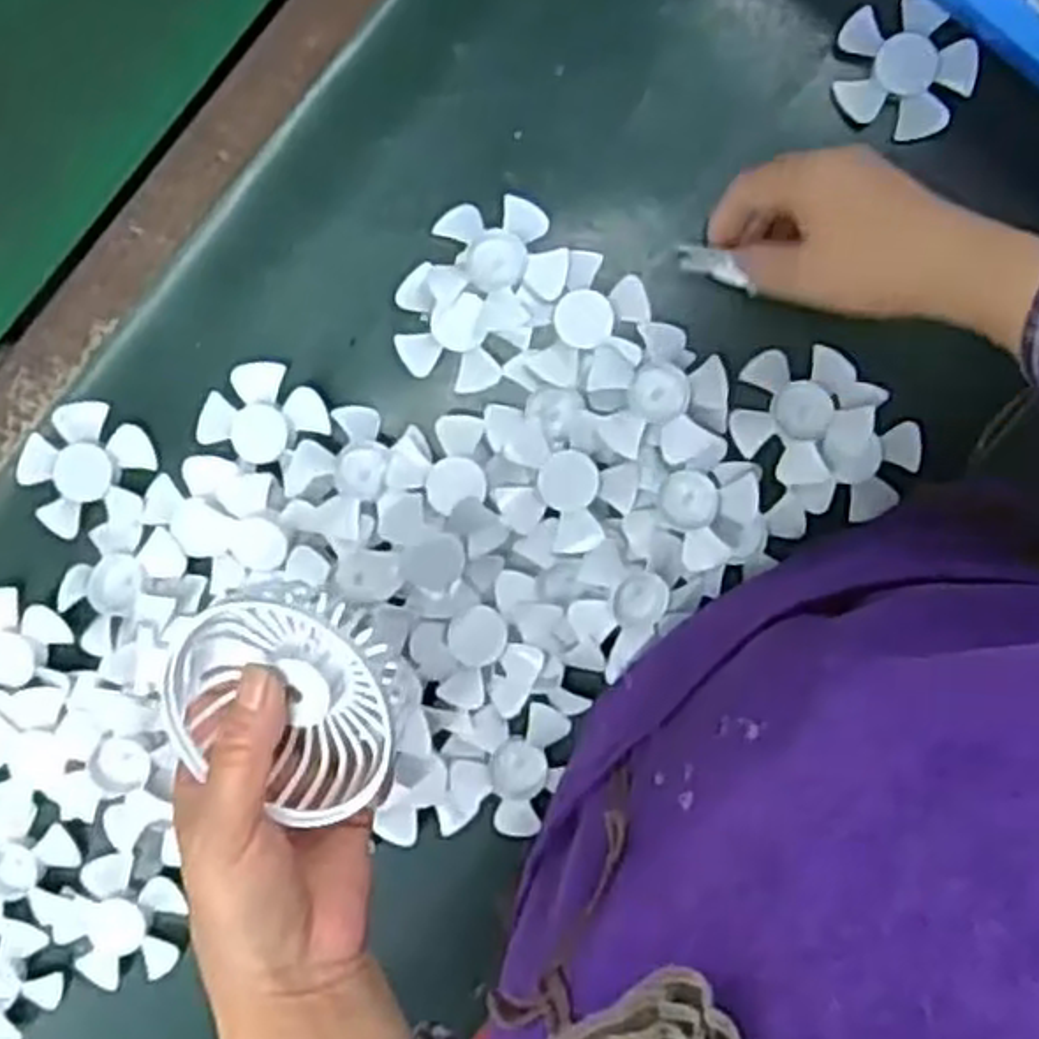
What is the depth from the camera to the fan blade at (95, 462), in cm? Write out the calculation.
Edges: (37, 519), (145, 430)
True span across the view: about 7.7 cm
Span in pixels = sqrt((145 - 37)^2 + (519 - 430)^2) = 140 px
Focal length: about 1160 px
Depth = focal length * true span / span in pixels = 1160 * 7.7 / 140 = 63.8 cm
